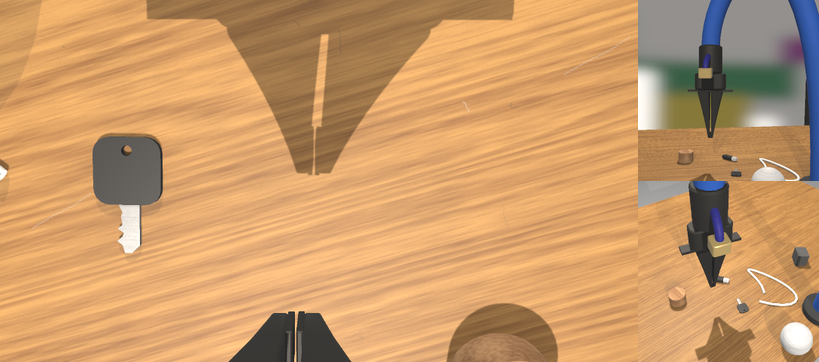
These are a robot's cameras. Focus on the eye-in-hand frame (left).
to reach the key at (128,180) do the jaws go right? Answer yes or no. No
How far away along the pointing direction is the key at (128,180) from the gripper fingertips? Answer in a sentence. Along the tool axis, the key at (128,180) sits beyond the tool tip by 0.080 meters.
